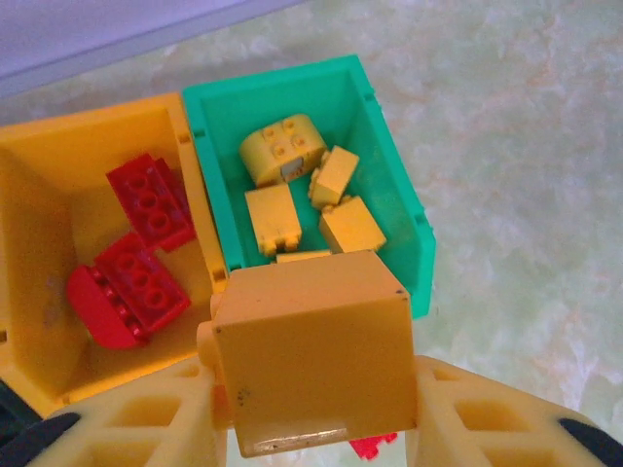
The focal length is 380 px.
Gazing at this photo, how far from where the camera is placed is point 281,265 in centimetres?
10.3

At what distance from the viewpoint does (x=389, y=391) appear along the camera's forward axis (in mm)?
77

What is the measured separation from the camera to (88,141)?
0.244 meters

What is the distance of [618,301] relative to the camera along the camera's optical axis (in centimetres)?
30.7

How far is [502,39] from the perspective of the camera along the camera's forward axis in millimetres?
374

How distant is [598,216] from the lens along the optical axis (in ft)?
1.073

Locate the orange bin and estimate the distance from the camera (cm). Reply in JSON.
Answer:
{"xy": [44, 176], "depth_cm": 26.1}

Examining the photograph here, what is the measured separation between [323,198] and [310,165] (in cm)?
3.7

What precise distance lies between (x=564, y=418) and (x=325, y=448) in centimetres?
23.4

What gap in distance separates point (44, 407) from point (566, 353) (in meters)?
0.354

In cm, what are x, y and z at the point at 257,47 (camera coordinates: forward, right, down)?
(35.0, -5.0, -17.1)

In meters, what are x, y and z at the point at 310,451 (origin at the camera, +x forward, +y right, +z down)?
(0.260, -0.001, 0.150)

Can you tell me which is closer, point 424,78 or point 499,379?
point 499,379

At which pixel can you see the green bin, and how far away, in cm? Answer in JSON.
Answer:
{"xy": [393, 165], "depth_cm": 23.9}

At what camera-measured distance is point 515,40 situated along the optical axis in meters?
0.374

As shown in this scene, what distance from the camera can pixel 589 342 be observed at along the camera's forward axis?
296 millimetres

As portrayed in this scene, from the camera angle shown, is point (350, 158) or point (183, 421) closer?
point (183, 421)

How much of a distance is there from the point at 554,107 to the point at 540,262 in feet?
0.505

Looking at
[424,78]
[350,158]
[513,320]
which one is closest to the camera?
[350,158]

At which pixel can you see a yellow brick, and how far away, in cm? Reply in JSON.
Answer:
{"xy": [310, 346], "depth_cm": 7.3}
